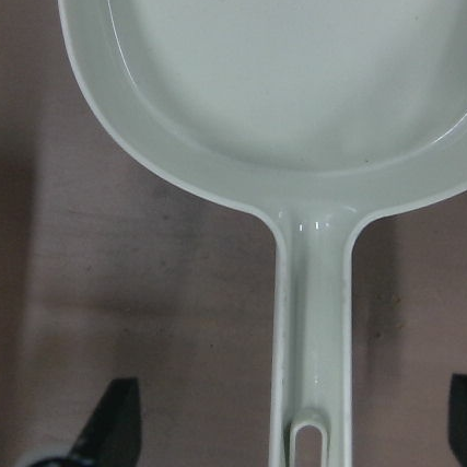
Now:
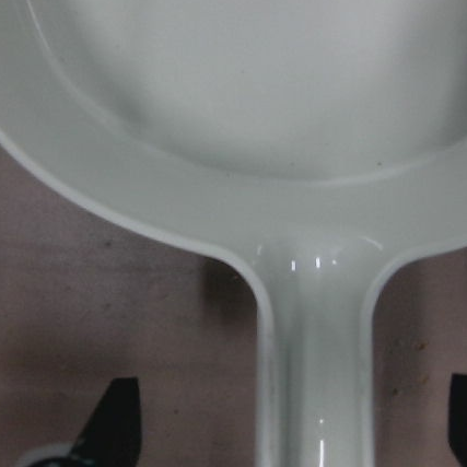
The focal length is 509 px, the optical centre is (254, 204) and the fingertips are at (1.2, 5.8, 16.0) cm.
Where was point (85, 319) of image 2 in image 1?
[147, 273]
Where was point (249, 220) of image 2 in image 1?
[271, 195]
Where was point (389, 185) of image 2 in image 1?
[373, 175]
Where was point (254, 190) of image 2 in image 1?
[274, 178]
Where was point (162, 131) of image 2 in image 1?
[209, 134]
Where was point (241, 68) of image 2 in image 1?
[266, 90]
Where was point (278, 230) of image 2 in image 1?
[292, 201]
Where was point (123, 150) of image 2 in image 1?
[181, 147]
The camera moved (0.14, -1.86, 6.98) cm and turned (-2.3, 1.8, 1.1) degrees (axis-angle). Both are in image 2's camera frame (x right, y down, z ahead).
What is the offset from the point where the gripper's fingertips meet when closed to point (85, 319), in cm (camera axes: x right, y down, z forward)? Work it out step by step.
In image 1: (147, 273)
Lens distortion: small
Without the rotation = (147, 273) rotated by (2.3, -1.8, -1.1) degrees = (132, 255)
Disparity in y = 255 - 319 = -64 px
Pixels from centre = 255 - 204 = 51 px
Depth = (focal length · move down - pixels from centre · move ahead) / disparity = (509 · (-1.86) - 51 · 6.98) / (-64) = (-946.74 - 355.98) / (-64) = -1302.72 / (-64) = 20.4 cm
Right of the camera = (x - centre x) · depth / focal length = (85 - 254) · 20.4 / 509 = -6.8 cm
Down from the camera = (y - centre y) · depth / focal length = (319 - 204) · 20.4 / 509 = 4.6 cm
Offset = (right, down, depth) - fingertips = (-6.8, 4.6, 20.4) - (1.2, 5.8, 16.0) = (-8.0, -1.2, 4.4) cm
Would the fingertips close on that exact spot? no
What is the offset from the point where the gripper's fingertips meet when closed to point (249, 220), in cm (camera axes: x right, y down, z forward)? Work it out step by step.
In image 1: (271, 195)
Lens distortion: small
Without the rotation = (271, 195) rotated by (2.3, -1.8, -1.1) degrees = (255, 174)
Disparity in y = 174 - 220 = -46 px
Pixels from centre = 174 - 204 = -30 px
Depth = (focal length · move down - pixels from centre · move ahead) / disparity = (509 · (-1.86) - (-30) · 6.98) / (-46) = (-946.74 - (-209.4)) / (-46) = -737.34 / (-46) = 16.0 cm
Right of the camera = (x - centre x) · depth / focal length = (249 - 254) · 16.0 / 509 = -0.2 cm
Down from the camera = (y - centre y) · depth / focal length = (220 - 204) · 16.0 / 509 = 0.5 cm
Offset = (right, down, depth) - fingertips = (-0.2, 0.5, 16.0) - (1.2, 5.8, 16.0) = (-1.4, -5.3, 0.0) cm
Would the fingertips close on that exact spot? no
